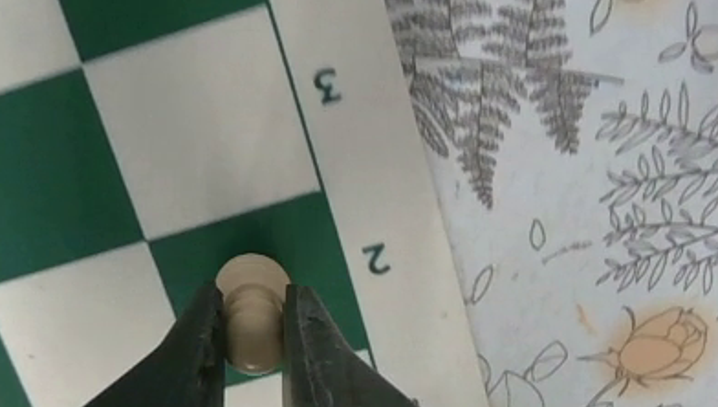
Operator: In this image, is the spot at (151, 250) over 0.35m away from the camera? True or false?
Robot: false
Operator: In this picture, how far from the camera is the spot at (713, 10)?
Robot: I'd say 0.157m.
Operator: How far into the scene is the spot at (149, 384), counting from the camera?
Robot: 0.092m from the camera.
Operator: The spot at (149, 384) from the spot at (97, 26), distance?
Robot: roughly 0.078m
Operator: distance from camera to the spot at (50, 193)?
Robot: Somewhere near 0.151m.
